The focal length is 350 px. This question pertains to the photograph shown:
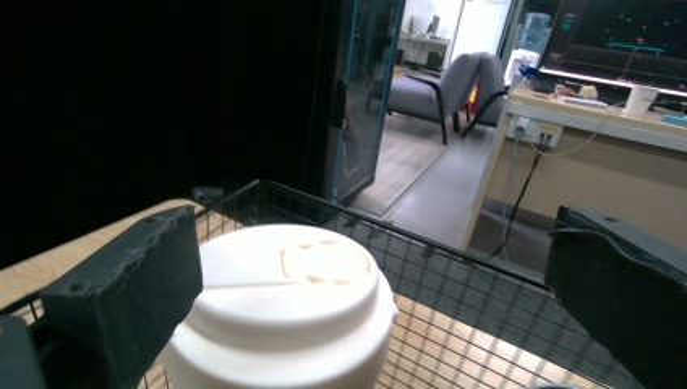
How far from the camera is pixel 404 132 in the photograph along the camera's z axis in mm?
3299

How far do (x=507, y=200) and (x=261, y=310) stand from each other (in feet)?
4.760

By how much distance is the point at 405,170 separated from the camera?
2426 millimetres

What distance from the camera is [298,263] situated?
131 millimetres

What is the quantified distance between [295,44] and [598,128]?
1.056 m

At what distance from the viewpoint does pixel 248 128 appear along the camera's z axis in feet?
4.603

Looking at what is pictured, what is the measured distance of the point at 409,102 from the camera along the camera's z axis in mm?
3257

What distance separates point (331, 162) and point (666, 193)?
1162 millimetres

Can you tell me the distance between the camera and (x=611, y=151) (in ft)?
3.874

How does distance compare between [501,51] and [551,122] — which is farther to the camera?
[501,51]

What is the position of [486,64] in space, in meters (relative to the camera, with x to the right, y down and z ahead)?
(1.317, -1.189, 3.204)

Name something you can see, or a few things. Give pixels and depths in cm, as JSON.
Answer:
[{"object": "white lid", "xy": [284, 316], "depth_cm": 10.9}]

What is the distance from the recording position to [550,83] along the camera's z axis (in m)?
1.439

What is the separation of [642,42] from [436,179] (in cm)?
124.0

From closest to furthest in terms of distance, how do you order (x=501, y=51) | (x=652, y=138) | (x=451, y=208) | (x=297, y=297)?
(x=297, y=297) → (x=652, y=138) → (x=451, y=208) → (x=501, y=51)

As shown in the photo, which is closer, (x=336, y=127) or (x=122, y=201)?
(x=122, y=201)

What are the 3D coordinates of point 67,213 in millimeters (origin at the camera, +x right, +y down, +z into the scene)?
(-808, 56, 1024)

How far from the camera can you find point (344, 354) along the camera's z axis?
0.110 m
